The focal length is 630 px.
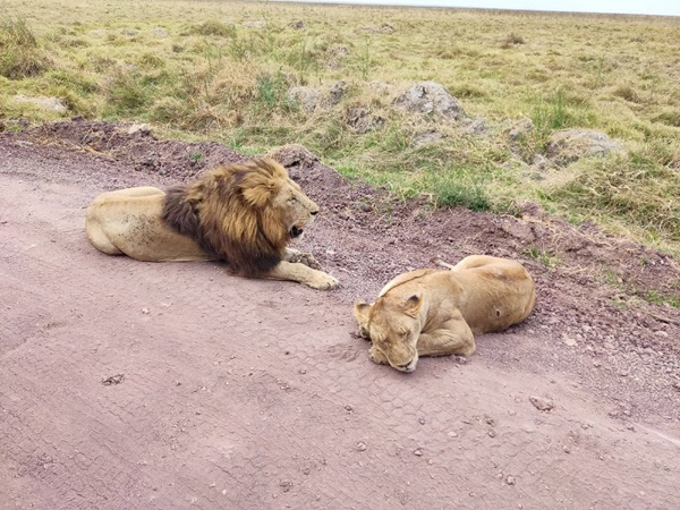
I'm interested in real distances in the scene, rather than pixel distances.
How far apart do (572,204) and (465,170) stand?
1842mm

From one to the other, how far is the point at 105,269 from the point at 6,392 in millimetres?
1839

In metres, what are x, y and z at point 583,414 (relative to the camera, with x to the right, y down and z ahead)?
(1.81, 1.18, 4.68)

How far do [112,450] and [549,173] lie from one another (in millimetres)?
8070

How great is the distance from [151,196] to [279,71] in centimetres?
878

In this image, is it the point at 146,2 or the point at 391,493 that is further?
the point at 146,2

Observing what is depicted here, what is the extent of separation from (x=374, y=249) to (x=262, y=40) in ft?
54.8

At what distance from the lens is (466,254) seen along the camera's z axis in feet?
25.9

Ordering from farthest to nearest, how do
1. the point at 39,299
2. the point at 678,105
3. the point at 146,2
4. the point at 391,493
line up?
the point at 146,2
the point at 678,105
the point at 39,299
the point at 391,493

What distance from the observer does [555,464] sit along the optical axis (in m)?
4.18

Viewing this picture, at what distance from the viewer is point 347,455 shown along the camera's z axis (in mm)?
4219

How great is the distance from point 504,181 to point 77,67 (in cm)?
1362

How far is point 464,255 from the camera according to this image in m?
7.86

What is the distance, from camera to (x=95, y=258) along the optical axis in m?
6.62

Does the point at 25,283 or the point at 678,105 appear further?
the point at 678,105

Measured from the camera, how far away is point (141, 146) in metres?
11.4

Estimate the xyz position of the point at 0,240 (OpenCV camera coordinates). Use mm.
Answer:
(-3762, -157, 6977)

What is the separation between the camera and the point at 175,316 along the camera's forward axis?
5.64 metres

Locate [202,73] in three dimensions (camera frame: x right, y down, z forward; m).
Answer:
(-3.36, -4.43, 15.34)

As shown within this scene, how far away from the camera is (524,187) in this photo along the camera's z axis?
31.9 ft

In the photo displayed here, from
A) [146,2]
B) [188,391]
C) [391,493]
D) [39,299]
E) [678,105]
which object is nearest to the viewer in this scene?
[391,493]

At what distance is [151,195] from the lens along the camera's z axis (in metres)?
6.88

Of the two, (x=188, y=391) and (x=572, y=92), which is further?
(x=572, y=92)
